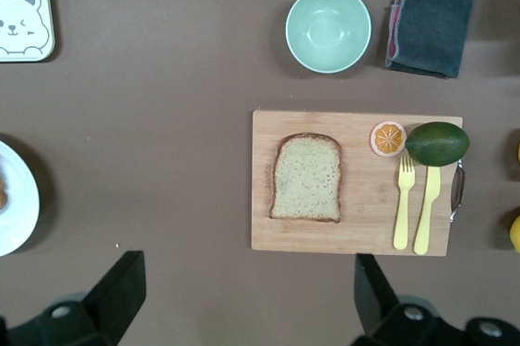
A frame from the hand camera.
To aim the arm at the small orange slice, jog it 0.190 meters right and 0.008 meters up.
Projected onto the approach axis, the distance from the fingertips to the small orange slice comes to 0.400 meters.
